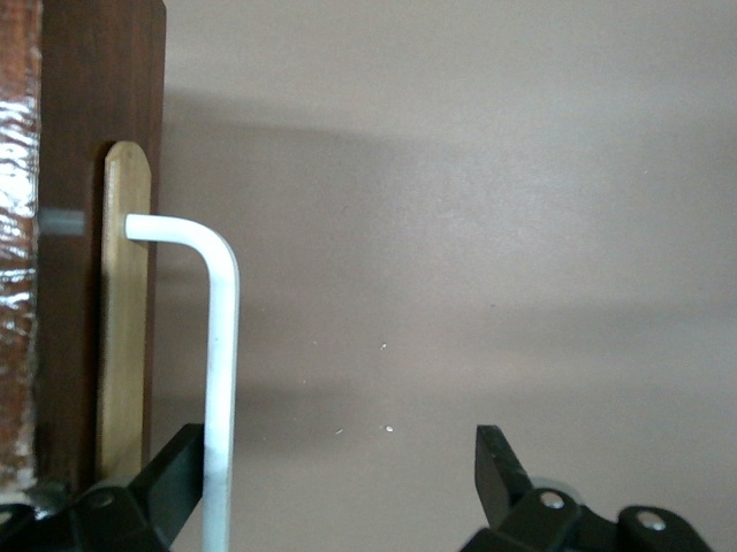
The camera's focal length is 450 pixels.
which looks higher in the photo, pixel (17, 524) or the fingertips the fingertips
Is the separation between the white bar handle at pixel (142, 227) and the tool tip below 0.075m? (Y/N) N
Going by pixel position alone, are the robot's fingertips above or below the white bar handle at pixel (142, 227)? below
